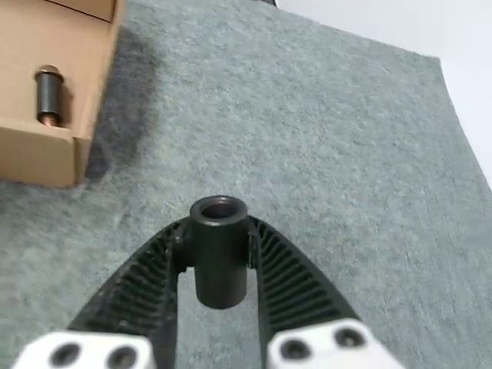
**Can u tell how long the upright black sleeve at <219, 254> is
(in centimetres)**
4.2

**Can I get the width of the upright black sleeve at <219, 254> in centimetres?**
2.3

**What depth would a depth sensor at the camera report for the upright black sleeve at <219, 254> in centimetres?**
12.0

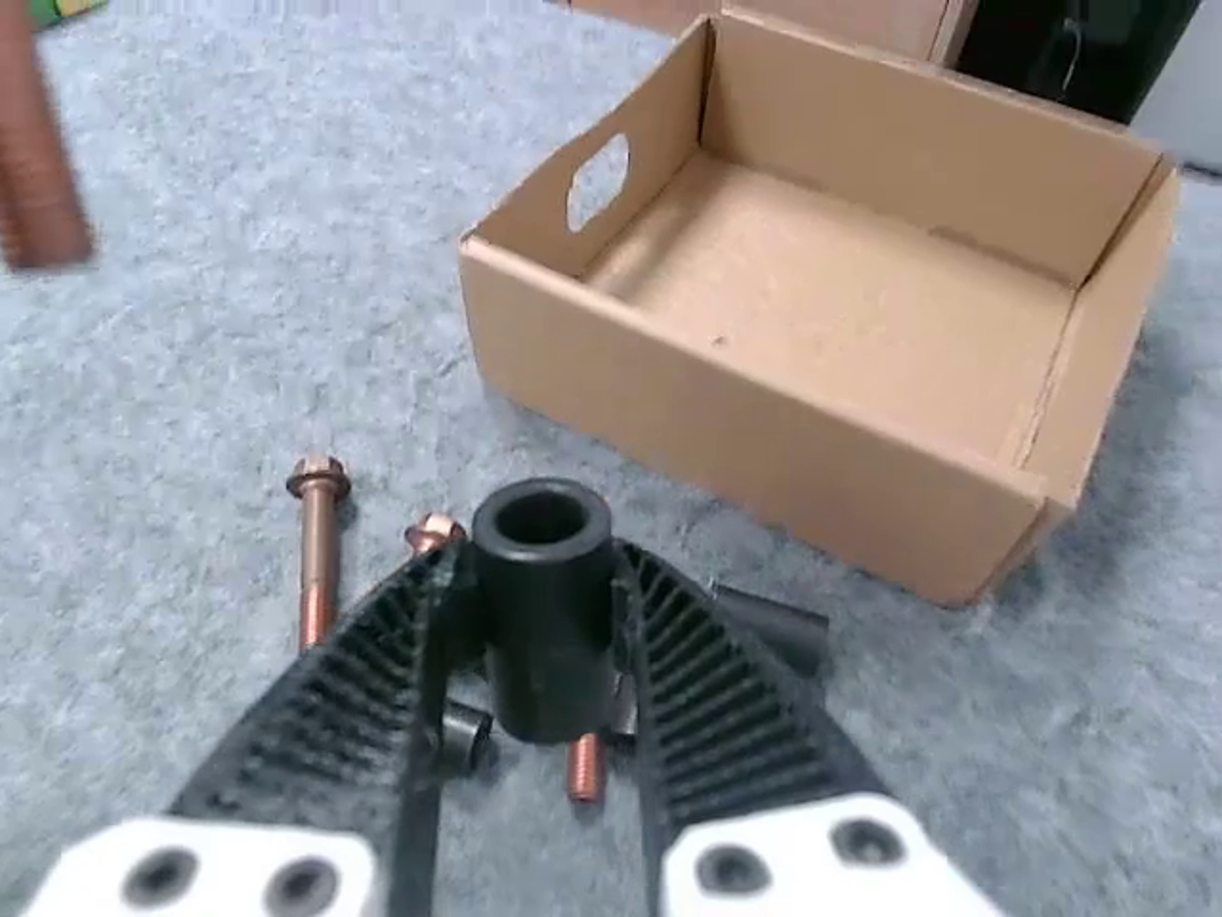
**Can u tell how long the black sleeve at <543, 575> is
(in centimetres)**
4.2

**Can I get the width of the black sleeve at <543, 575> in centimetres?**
1.8

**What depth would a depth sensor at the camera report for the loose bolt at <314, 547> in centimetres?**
27.8

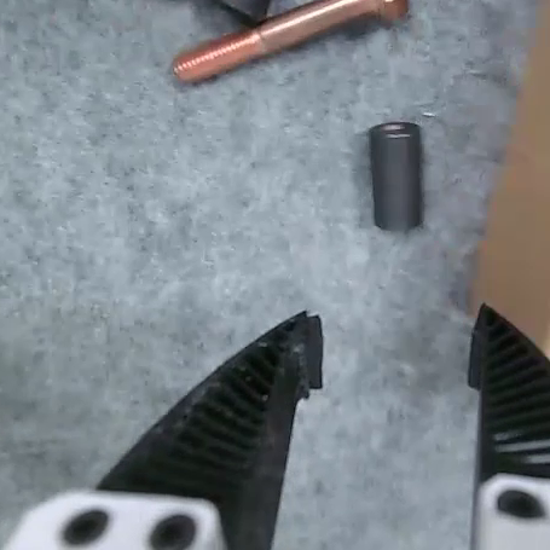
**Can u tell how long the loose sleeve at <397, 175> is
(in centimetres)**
3.8

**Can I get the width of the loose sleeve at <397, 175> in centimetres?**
1.8

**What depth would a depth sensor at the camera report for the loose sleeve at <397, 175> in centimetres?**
18.6

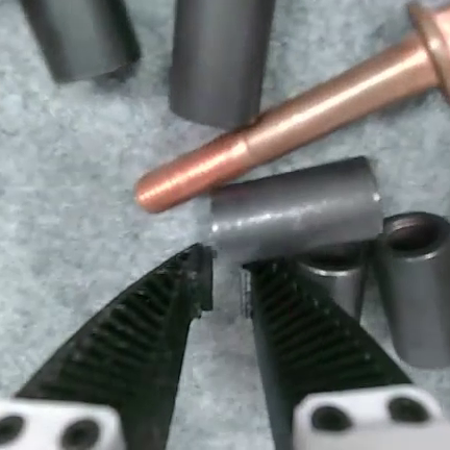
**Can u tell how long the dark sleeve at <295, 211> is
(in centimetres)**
3.5

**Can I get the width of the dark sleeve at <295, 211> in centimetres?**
1.7

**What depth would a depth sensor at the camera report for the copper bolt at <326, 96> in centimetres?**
9.0

